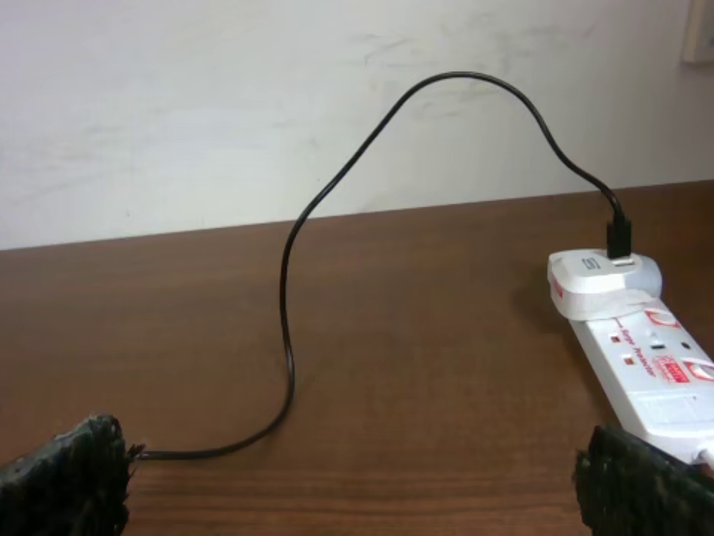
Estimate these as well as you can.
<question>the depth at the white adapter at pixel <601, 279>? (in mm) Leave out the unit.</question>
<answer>333</answer>
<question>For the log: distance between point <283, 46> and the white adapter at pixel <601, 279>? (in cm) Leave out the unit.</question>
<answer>41.2</answer>
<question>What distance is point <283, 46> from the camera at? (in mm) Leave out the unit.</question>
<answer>537</answer>
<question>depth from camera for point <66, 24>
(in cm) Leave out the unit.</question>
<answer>53.6</answer>
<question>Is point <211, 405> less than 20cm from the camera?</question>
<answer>nope</answer>
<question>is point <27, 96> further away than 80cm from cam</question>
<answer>nope</answer>
